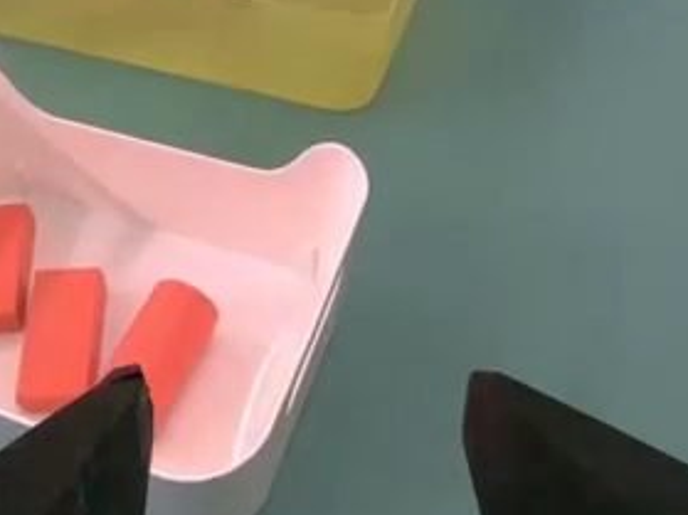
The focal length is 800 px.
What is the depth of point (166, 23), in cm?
41.3
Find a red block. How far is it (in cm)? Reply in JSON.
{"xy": [60, 363], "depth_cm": 32.1}
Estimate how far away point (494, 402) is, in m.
0.096
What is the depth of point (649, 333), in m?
0.330
